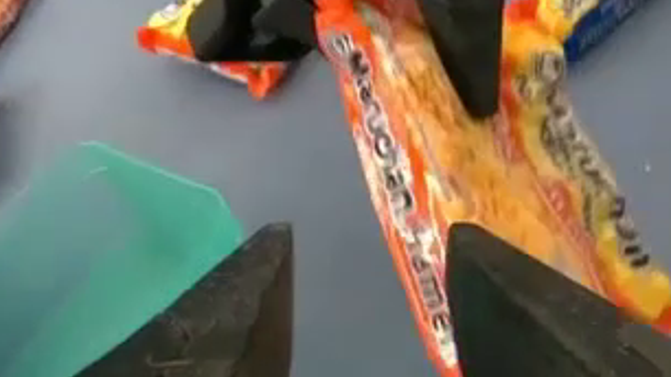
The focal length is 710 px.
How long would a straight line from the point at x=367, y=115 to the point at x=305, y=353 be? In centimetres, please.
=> Looks like 15.1 centimetres.
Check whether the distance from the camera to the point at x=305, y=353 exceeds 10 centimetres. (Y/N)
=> Y
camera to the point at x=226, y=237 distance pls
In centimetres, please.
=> Roughly 31.3 centimetres.
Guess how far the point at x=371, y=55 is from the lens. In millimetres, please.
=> Approximately 221 millimetres.
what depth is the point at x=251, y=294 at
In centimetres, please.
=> The point at x=251, y=294 sits about 8.0 centimetres away.
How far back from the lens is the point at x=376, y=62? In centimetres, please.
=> Roughly 22.0 centimetres.
